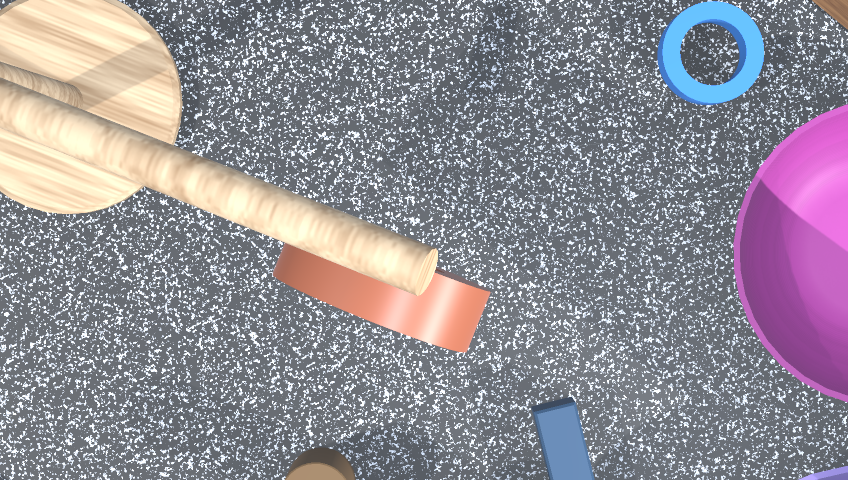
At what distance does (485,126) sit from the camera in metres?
0.88

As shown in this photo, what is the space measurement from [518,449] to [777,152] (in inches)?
7.57

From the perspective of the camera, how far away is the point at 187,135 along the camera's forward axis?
0.88 metres

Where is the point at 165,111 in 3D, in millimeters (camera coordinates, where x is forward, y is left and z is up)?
(863, 125, 62)

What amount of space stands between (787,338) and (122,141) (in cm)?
45.5

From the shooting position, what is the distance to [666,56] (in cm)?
85.7

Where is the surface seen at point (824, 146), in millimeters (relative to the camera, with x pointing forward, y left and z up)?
(860, -193, 45)

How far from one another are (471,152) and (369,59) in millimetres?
68

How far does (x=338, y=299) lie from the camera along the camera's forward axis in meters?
0.49

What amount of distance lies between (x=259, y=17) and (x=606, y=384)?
0.25 m

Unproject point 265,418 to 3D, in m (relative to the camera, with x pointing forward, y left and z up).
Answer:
(0.880, 0.078, -0.088)

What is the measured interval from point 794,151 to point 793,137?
1.2 centimetres

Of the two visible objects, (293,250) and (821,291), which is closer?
(293,250)

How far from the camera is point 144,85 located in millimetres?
863

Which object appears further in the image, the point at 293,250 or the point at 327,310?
the point at 327,310

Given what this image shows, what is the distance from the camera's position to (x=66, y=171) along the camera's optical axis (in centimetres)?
86.4

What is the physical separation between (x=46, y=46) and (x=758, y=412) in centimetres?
39.2

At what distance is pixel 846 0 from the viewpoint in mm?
1750

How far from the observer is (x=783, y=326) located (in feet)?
2.83

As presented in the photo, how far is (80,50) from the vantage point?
2.829 feet
